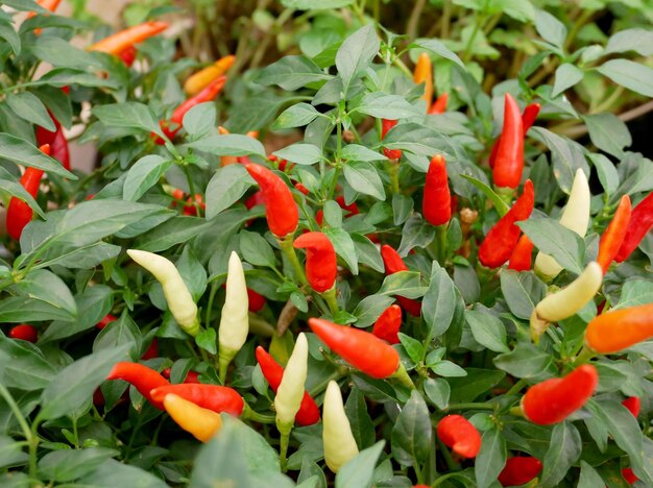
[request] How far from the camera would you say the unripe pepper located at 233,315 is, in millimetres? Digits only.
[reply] 453
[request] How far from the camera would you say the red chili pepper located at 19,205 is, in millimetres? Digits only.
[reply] 500
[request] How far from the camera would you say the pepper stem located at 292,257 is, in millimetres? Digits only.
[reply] 473
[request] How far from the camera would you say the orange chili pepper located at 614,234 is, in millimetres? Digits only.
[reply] 439
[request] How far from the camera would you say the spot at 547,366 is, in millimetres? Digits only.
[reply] 418
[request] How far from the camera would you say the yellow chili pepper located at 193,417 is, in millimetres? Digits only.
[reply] 417
